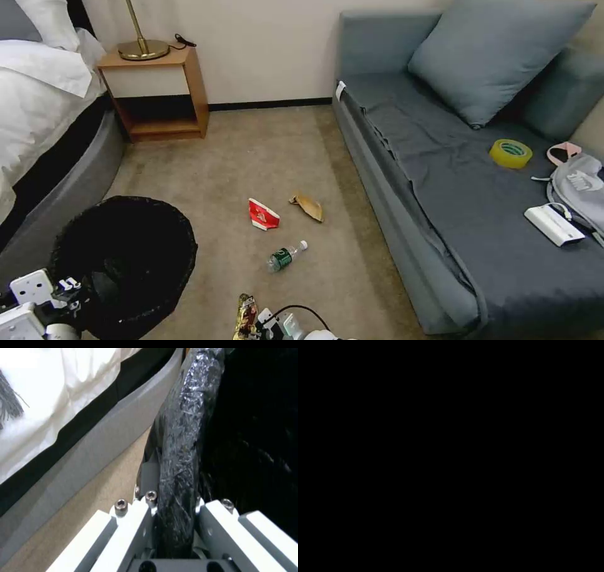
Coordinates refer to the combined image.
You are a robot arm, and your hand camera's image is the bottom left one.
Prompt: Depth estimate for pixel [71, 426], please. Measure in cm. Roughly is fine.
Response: 49 cm

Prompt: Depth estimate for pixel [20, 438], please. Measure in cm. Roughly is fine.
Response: 32 cm

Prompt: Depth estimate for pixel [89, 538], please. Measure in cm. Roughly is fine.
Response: 7 cm

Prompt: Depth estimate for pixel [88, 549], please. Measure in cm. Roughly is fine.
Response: 6 cm

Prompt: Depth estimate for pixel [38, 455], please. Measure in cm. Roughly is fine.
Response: 41 cm

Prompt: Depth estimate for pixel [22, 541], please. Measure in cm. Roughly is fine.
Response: 51 cm

